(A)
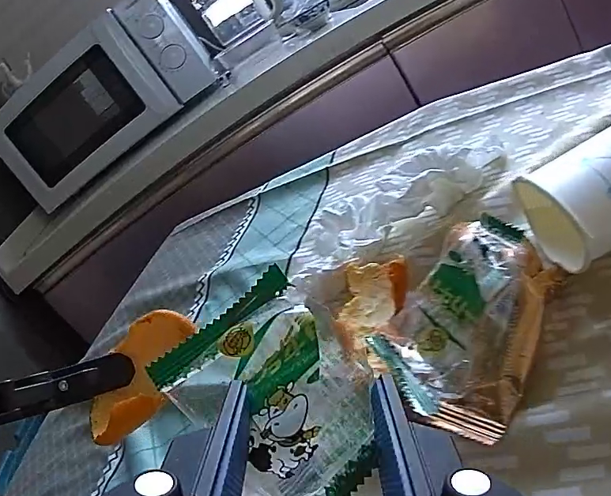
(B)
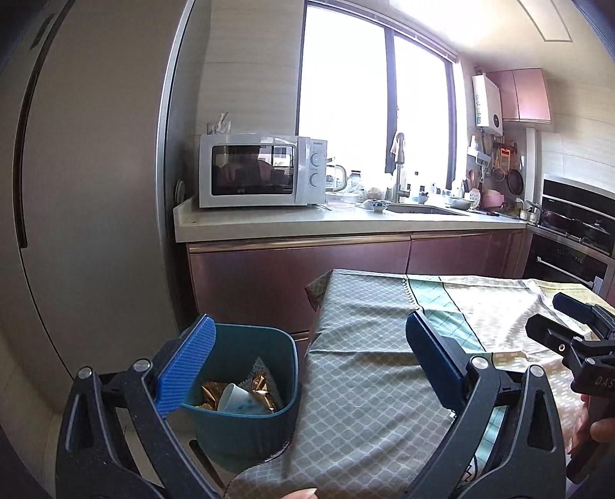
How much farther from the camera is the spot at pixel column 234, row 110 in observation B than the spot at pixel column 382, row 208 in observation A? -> 670 mm
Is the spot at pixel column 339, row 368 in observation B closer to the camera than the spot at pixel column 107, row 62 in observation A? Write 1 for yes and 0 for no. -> 1
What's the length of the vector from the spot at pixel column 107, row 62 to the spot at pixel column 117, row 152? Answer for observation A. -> 179 mm
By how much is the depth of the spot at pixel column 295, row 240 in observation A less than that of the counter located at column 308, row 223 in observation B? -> 265 mm
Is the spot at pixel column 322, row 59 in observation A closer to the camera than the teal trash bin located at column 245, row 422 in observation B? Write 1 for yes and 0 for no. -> 0
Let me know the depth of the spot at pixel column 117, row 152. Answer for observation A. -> 892 mm
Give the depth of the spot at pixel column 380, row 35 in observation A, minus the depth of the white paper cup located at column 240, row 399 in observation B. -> 403 mm
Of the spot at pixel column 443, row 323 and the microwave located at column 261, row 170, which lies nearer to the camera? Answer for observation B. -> the spot at pixel column 443, row 323
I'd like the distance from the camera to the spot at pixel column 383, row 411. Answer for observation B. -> 189 mm
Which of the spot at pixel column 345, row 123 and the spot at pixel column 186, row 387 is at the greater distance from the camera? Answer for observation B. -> the spot at pixel column 345, row 123
